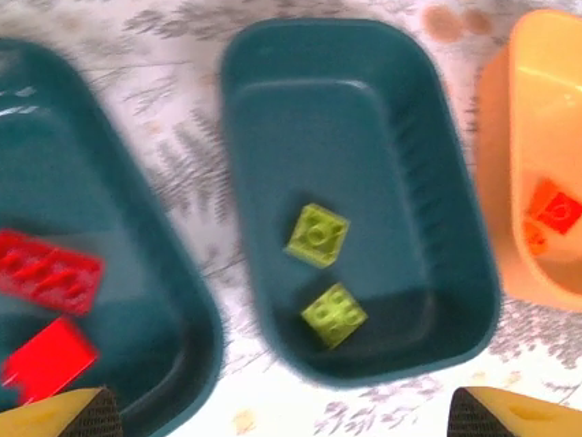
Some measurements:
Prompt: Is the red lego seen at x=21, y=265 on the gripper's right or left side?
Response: left

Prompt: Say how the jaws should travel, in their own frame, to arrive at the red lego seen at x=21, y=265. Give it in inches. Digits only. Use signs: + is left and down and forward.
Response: (6.0, 3.5, 7.8)

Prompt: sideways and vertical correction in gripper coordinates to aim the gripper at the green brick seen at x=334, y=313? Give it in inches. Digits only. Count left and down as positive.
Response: (-1.5, 5.5)

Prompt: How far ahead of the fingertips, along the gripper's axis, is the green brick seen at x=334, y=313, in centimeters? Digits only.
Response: 22.3

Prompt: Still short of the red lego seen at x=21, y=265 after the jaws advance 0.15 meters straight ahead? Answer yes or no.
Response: Yes

